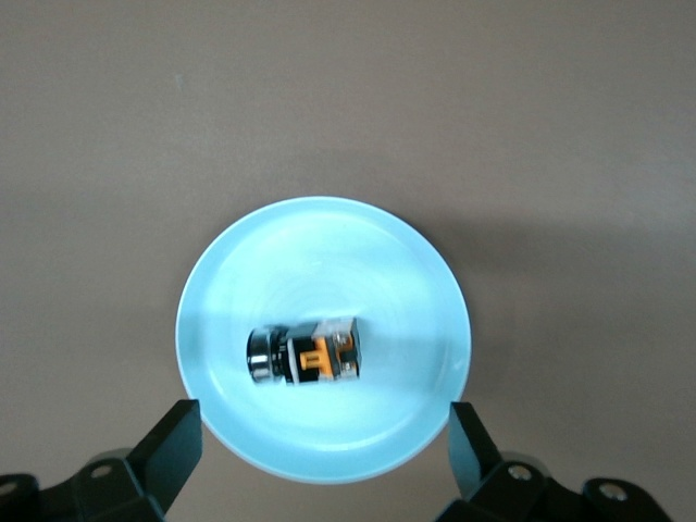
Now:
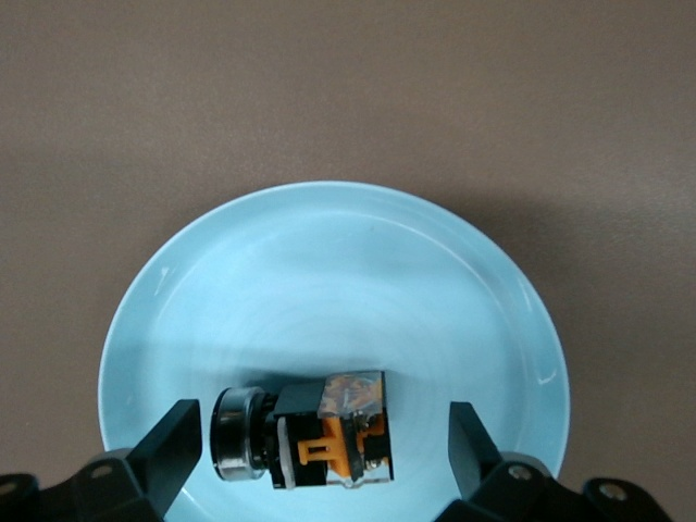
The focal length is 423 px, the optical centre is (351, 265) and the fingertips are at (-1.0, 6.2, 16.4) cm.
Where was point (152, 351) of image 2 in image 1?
[207, 308]
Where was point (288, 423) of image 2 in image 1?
[293, 342]
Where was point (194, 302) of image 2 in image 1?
[232, 276]
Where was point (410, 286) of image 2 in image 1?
[372, 262]
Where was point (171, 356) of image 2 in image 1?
[218, 310]
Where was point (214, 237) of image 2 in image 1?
[244, 234]
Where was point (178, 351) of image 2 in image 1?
[223, 308]
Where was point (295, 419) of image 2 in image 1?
[298, 340]
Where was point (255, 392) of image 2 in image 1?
[273, 329]
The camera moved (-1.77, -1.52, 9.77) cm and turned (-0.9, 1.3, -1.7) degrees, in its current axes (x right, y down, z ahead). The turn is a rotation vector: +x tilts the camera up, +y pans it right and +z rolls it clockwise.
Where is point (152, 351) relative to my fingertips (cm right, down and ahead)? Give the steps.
In image 1: (207, 308)
Lens distortion: small
With the camera's turn undone = (207, 308) rotated by (0.9, -1.3, 1.7) degrees = (195, 297)
Disparity in y = 297 - 351 = -54 px
Pixels from centre = 297 - 265 = 32 px
Depth = (focal length * move down - pixels from centre * move ahead) / disparity = (423 * (-1.52) - 32 * 9.77) / (-54) = (-642.96 - 312.64) / (-54) = -955.6 / (-54) = 17.7 cm
Right of the camera = (x - centre x) * depth / focal length = (152 - 351) * 17.7 / 423 = -8.3 cm
Down from the camera = (y - centre y) * depth / focal length = (351 - 265) * 17.7 / 423 = 3.6 cm
Offset = (right, down, depth) - fingertips = (-8.3, 3.6, 17.7) - (-1.0, 6.2, 16.4) = (-7.3, -2.6, 1.3) cm
Would the fingertips close on that exact spot? no
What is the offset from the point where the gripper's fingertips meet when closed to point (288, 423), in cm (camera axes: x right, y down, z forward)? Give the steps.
In image 1: (293, 342)
Lens distortion: small
With the camera's turn undone = (293, 342) rotated by (0.9, -1.3, 1.7) degrees = (281, 334)
Disparity in y = 334 - 423 = -89 px
Pixels from centre = 334 - 265 = 69 px
Depth = (focal length * move down - pixels from centre * move ahead) / disparity = (423 * (-1.52) - 69 * 9.77) / (-89) = (-642.96 - 674.13) / (-89) = -1317.09 / (-89) = 14.8 cm
Right of the camera = (x - centre x) * depth / focal length = (288 - 351) * 14.8 / 423 = -2.2 cm
Down from the camera = (y - centre y) * depth / focal length = (423 - 265) * 14.8 / 423 = 5.5 cm
Offset = (right, down, depth) - fingertips = (-2.2, 5.5, 14.8) - (-1.0, 6.2, 16.4) = (-1.2, -0.7, -1.6) cm
Would the fingertips close on that exact spot? yes
